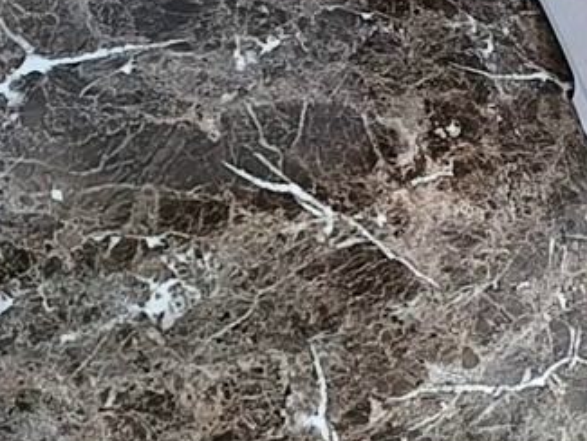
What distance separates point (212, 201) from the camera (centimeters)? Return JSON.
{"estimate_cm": 36.9}
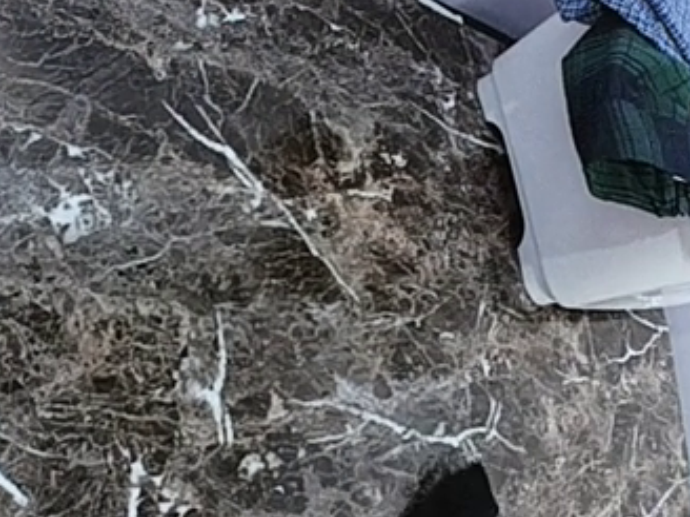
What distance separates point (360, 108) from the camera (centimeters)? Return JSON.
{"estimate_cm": 51.5}
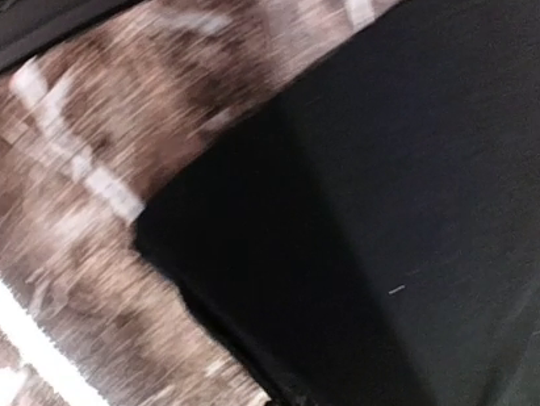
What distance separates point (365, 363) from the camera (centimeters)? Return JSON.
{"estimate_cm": 29.7}
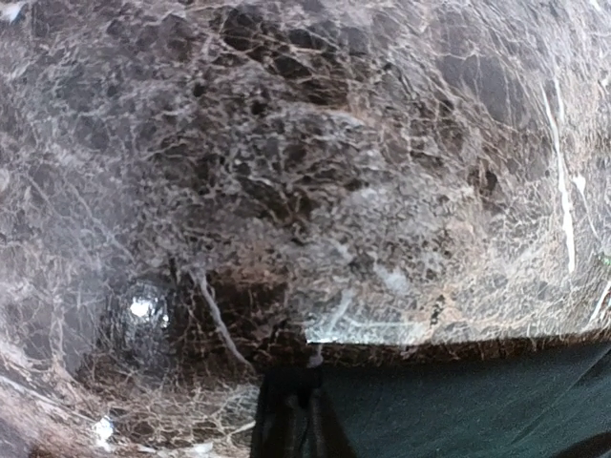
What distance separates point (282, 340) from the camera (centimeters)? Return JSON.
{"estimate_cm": 9.7}
